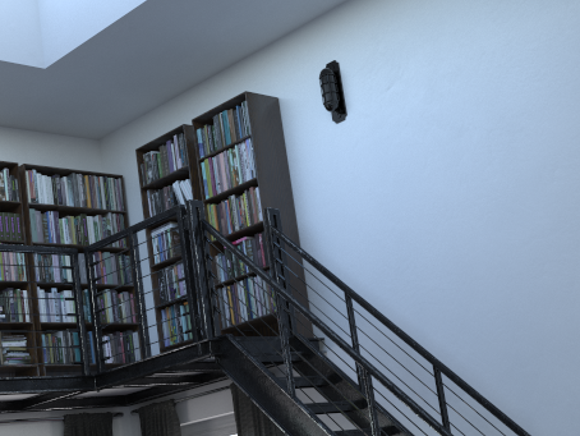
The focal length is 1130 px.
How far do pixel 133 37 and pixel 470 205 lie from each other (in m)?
2.42

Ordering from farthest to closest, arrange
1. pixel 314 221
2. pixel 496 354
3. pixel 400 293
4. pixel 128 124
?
pixel 128 124 → pixel 314 221 → pixel 400 293 → pixel 496 354

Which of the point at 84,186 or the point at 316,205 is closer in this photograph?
the point at 316,205

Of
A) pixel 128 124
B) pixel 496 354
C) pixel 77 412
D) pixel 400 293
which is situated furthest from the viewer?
pixel 128 124

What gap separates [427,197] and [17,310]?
299 centimetres

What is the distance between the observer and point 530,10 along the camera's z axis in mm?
6119

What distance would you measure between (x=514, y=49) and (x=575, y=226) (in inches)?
41.6

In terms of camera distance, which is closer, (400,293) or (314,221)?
(400,293)

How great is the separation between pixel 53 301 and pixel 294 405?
2.59m

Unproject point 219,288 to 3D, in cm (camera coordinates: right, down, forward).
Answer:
(-46, 46, 740)

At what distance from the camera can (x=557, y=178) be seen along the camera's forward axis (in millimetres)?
5919

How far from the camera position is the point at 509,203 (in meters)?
6.12

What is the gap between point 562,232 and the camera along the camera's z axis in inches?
231

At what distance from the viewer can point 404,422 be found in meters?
6.53

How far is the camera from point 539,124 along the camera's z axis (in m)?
6.02

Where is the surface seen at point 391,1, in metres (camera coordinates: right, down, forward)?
(0.61, -1.29, 6.84)

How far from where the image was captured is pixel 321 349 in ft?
23.1

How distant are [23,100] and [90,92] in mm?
459

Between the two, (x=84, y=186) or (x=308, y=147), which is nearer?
(x=308, y=147)

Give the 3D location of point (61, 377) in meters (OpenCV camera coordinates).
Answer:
(-1.41, 0.99, 6.99)

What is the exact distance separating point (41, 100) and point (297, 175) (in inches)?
77.7

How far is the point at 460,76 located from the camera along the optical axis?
6.43 meters

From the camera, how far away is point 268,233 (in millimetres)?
7021
